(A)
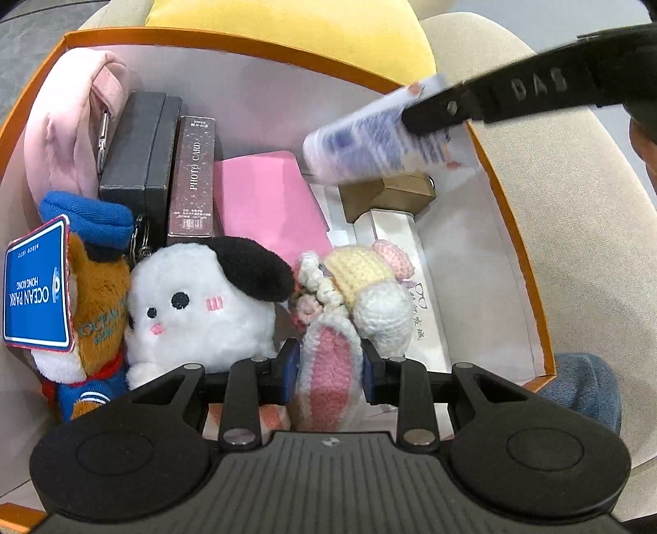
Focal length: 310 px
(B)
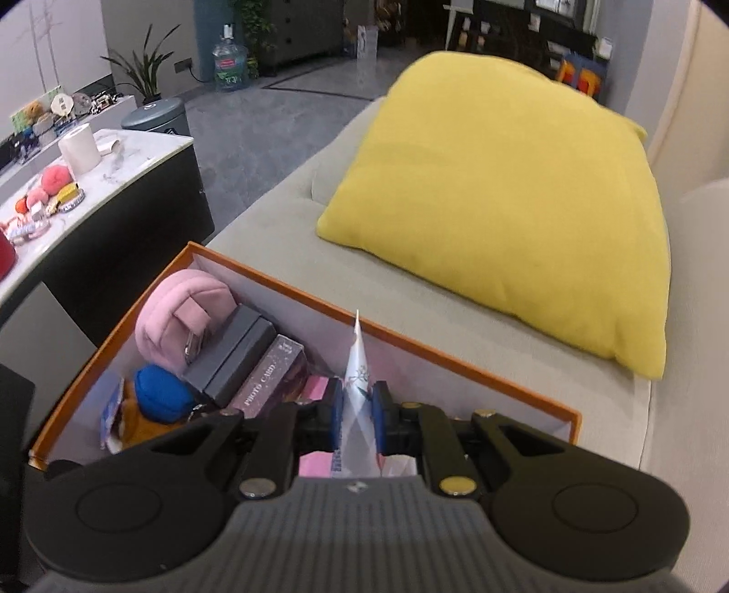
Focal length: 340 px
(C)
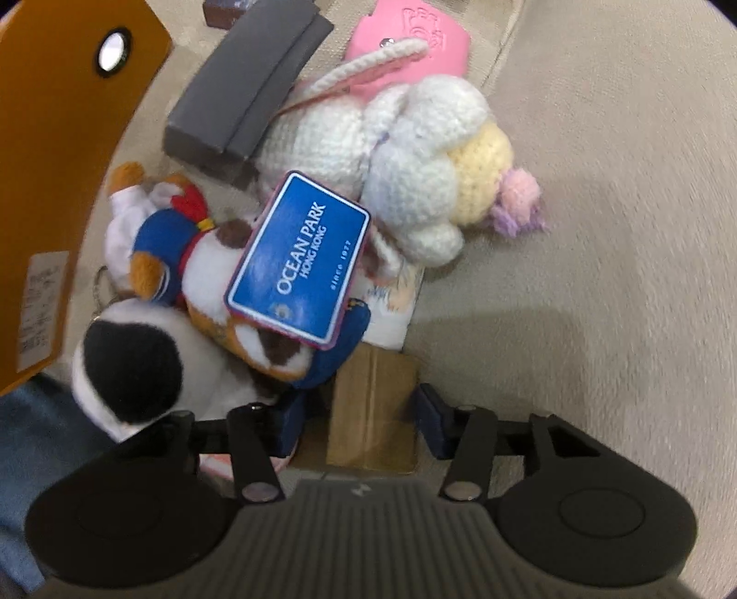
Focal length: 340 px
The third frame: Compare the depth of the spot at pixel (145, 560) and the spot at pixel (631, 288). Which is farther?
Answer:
spot at pixel (631, 288)
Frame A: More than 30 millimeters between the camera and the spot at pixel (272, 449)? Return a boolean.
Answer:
True
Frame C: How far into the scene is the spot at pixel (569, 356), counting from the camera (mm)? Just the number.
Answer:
89
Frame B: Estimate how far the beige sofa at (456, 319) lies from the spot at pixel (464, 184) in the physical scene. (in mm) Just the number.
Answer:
143
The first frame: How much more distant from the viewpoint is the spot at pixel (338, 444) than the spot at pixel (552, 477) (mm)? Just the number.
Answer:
23
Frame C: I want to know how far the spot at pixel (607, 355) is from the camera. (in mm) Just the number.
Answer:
77
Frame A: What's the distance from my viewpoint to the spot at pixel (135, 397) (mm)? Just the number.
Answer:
71
